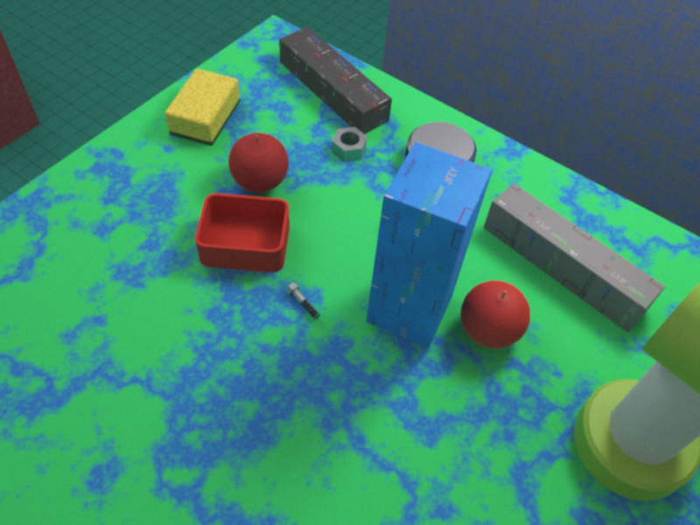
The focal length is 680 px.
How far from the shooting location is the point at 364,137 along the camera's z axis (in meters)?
0.845

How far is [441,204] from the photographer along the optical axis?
1.806 feet

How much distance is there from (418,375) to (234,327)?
7.67 inches

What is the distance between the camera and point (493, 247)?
2.564 ft

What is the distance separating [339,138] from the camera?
2.763 feet

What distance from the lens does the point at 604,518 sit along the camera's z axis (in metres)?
0.608

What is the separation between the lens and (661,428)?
553mm

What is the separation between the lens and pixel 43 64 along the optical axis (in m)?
2.202

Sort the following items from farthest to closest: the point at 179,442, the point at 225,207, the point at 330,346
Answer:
the point at 225,207 → the point at 330,346 → the point at 179,442

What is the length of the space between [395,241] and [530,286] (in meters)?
0.232

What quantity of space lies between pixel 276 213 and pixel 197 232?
96 millimetres

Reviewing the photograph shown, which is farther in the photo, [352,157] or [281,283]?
[352,157]

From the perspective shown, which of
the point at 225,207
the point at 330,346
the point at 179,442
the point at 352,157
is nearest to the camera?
the point at 179,442

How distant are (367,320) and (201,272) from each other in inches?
7.44

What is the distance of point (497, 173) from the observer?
33.46 inches

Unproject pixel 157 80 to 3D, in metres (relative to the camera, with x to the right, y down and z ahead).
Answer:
(-0.617, -0.586, 2.187)

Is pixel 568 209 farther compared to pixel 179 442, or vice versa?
pixel 568 209

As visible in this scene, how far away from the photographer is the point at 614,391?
0.643 m

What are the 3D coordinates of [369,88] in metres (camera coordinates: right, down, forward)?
(0.025, -0.222, 0.870)

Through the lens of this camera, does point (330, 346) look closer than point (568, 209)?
Yes

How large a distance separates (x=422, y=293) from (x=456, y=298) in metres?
0.117

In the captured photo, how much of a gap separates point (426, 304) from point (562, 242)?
7.38 inches

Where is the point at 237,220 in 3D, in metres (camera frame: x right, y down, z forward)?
(-0.129, -0.049, 0.781)
